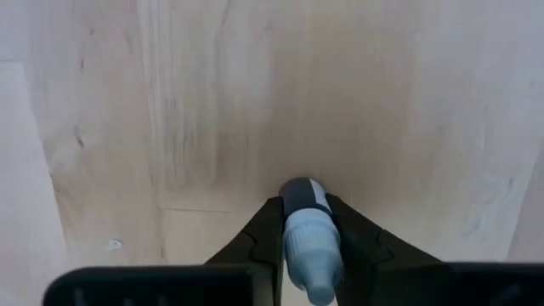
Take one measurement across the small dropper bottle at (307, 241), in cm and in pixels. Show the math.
Actual size ≈ 1.5 cm
Opposite edges: (283, 244), (340, 239)
Size in the image = √((340 - 283)² + (244 - 239)²) = 57 px
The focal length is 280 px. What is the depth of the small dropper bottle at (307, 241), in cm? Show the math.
Distance from the camera = focal length × actual size / size in the image = 280 × 1.5 / 57 = 7.4 cm
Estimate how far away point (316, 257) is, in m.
0.07
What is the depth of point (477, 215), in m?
0.10
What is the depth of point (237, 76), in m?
0.09
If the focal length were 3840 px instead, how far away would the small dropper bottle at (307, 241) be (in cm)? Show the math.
Distance from the camera = focal length × actual size / size in the image = 3840 × 1.5 / 57 = 101.1 cm
